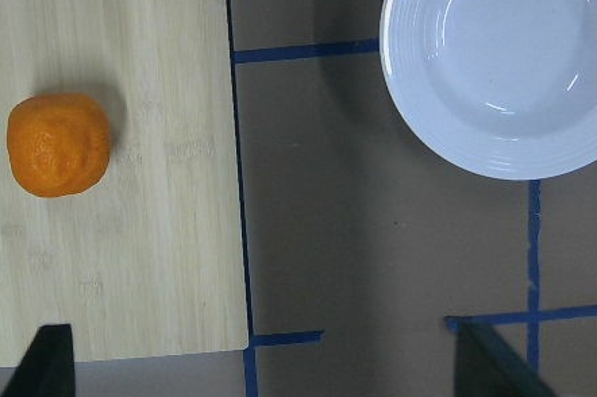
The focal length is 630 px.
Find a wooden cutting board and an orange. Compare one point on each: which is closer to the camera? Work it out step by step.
Wooden cutting board: pixel (133, 259), depth ~ 50.2 cm
Orange: pixel (58, 135), depth ~ 41.8 cm
Compare the depths: 41.8 < 50.2
Closer to the camera: orange
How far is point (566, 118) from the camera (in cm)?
47.6
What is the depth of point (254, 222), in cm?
50.8
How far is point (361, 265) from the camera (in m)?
0.514
